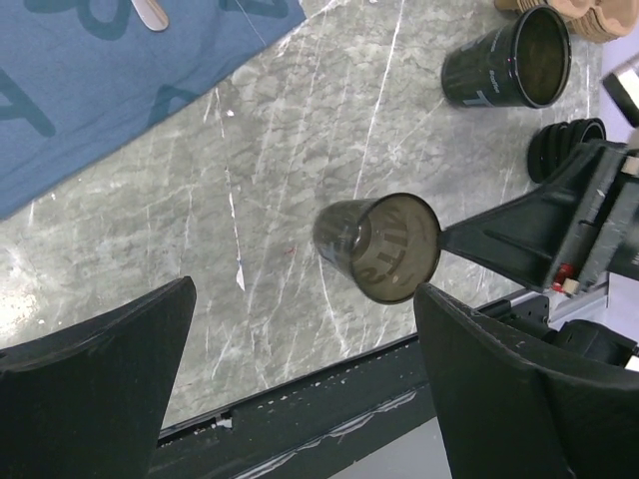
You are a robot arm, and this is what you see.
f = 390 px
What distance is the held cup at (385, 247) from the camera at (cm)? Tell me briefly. Approximately 33.1 cm.
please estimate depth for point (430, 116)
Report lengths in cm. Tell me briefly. The depth is 42.8 cm.
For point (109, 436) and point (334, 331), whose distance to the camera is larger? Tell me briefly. Point (334, 331) is the more distant one.
